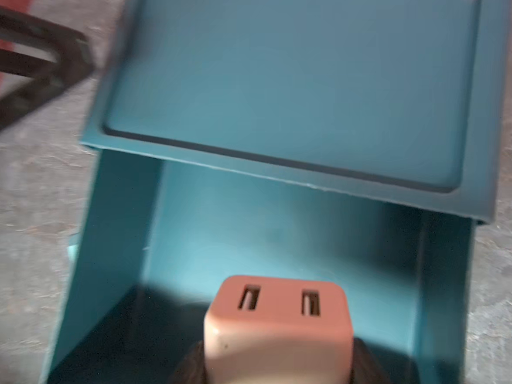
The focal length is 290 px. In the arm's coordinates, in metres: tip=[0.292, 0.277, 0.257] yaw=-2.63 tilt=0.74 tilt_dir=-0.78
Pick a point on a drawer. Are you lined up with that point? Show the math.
Drawer: pixel (309, 59)
Spot straight below the gripper: (275, 359)
Gap right in the picture ~ 0.012 m
Gap up in the picture ~ 0.113 m
Picture right, in the arm's axes = (cos(yaw), sin(yaw)) = (cos(-2.63), sin(-2.63)) = (-0.872, -0.490)
Picture up, in the arm's axes = (-sin(yaw), cos(yaw)) = (0.490, -0.872)
Move = gap right * picture right + gap up * picture up = 0.012 * (-0.872, -0.490) + 0.113 * (0.490, -0.872) = (0.045, -0.104) m
New position = tip + move = (0.292, 0.277) + (0.045, -0.104) = (0.337, 0.173) m
Distance to move = sqrt(0.045**2 + (-0.104)**2) = 0.113 m
Lined up (within 0.02 m)? 0.113 >= 0.02, so no
